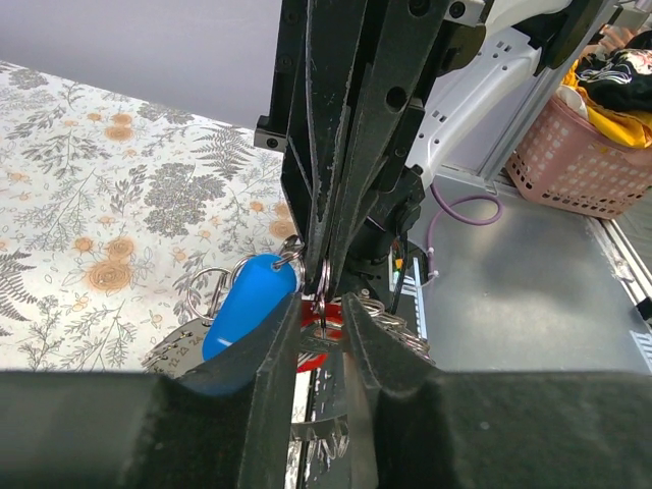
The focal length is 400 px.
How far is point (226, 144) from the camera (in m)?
0.65
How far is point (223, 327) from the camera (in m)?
0.14
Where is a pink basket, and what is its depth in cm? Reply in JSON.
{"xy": [564, 167], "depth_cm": 70.3}
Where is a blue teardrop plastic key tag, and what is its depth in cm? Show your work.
Location: (261, 285)
Edges: (205, 338), (284, 263)
Size in the image = sqrt((284 - 205)^2 + (338 - 263)^2) = 109 px
True size ≈ 3.9 cm
Depth = focal length * true size / size in the image = 400 * 3.9 / 109 = 14.3 cm
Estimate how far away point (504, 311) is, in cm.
54.9
